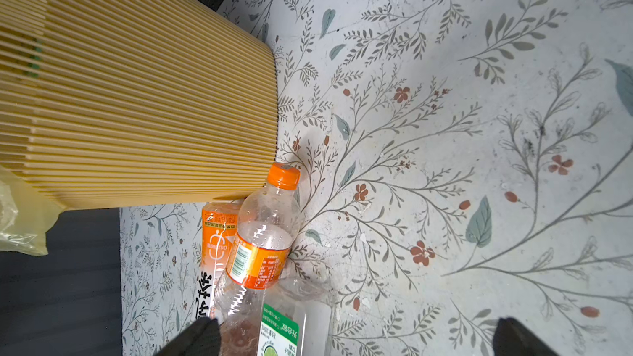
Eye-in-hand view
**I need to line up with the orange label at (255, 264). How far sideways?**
left 0.095 metres

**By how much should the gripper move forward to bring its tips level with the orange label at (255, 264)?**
0.144 metres

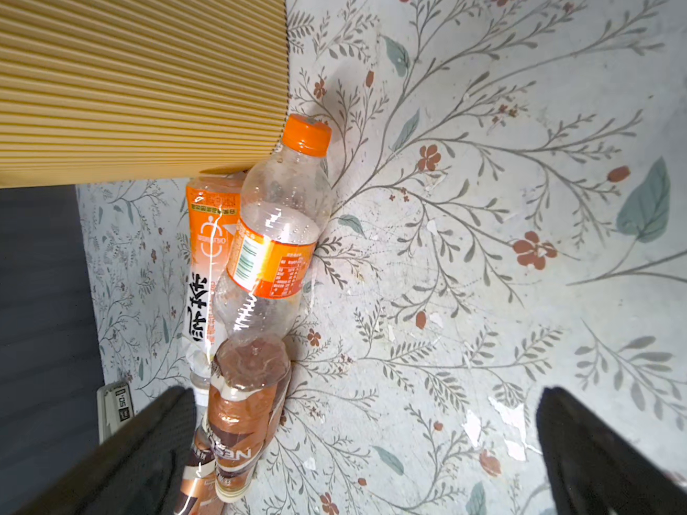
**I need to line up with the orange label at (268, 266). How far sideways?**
left 0.063 metres

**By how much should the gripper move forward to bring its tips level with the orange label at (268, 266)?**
0.129 metres

